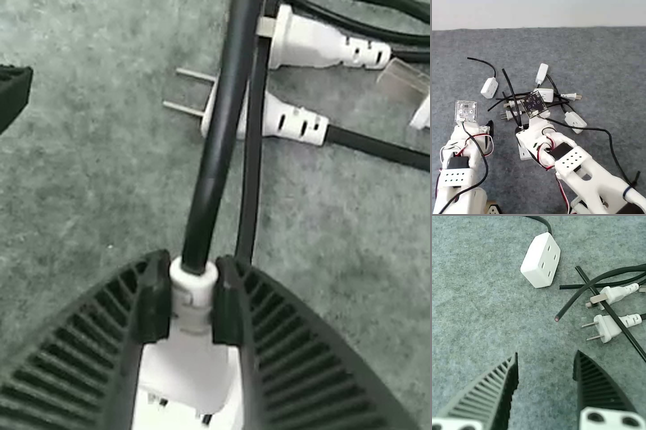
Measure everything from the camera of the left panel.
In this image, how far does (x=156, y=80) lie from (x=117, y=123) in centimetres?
1.9

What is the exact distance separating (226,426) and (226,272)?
50 millimetres

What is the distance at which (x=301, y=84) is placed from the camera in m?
0.184

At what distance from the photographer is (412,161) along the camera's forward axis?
6.76 inches

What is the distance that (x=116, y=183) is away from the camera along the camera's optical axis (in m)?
0.183

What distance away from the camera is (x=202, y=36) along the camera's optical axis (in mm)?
191

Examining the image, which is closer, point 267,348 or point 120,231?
point 267,348

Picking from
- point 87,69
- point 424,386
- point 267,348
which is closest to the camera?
point 267,348

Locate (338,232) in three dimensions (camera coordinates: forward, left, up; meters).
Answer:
(0.172, -0.036, -0.005)

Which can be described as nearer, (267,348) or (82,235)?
(267,348)

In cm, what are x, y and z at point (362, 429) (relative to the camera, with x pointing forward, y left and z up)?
(8.4, -2.1, -3.0)

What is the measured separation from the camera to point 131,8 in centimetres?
19.7

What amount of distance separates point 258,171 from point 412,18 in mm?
70

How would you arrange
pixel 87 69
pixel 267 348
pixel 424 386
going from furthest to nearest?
pixel 87 69
pixel 424 386
pixel 267 348

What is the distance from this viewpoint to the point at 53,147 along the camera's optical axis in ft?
0.620

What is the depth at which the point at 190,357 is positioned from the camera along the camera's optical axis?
135 mm

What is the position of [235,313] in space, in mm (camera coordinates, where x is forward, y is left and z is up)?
(118, -4, -20)

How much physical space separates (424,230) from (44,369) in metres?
0.117

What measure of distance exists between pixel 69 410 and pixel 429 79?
139 mm

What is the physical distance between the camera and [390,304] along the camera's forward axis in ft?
0.547

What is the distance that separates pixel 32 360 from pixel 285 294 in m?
0.048

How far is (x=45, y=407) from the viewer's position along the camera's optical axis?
8.7 cm

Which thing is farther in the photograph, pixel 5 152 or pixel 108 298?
pixel 5 152
